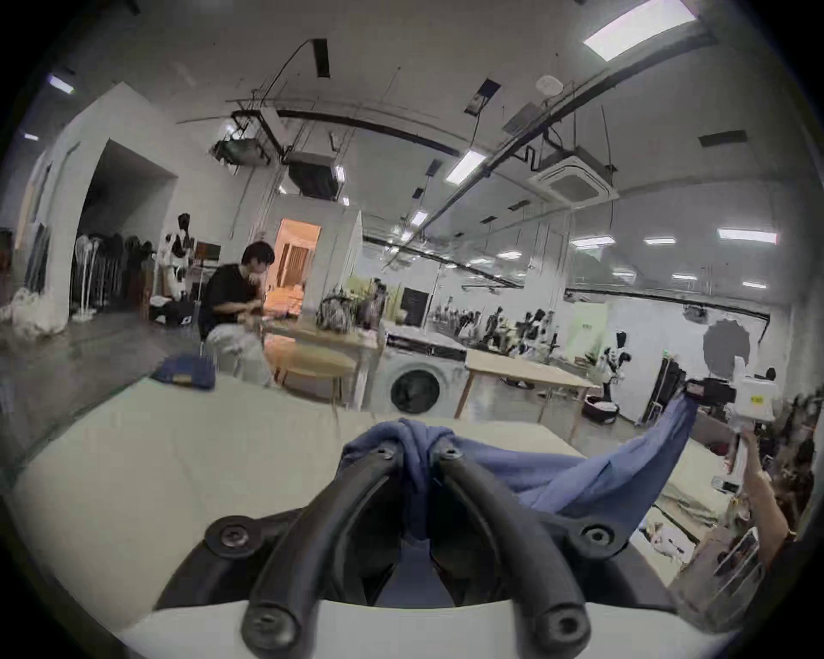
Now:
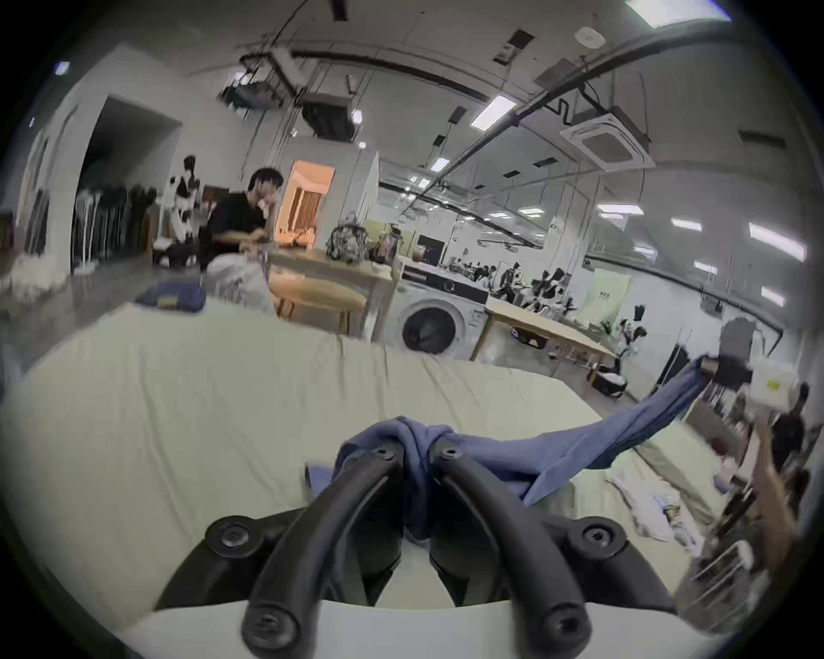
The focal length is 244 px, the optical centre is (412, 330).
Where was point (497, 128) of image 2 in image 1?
[470, 180]
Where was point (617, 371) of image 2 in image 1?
[607, 398]
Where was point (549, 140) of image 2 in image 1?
[520, 183]
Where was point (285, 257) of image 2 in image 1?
[278, 328]
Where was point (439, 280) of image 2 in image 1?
[420, 345]
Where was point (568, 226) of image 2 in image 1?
[545, 265]
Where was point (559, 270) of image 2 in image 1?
[540, 311]
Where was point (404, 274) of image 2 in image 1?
[388, 342]
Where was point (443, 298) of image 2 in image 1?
[425, 361]
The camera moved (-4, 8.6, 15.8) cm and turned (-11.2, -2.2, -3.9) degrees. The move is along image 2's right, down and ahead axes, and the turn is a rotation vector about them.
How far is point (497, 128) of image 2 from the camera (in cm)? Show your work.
In image 1: (470, 180)
Lens distortion: too large to triangulate
Estimated depth ≈ 325.3 cm
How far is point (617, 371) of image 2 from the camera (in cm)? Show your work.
In image 1: (607, 398)
Lens distortion: too large to triangulate
Estimated depth ≈ 314.0 cm
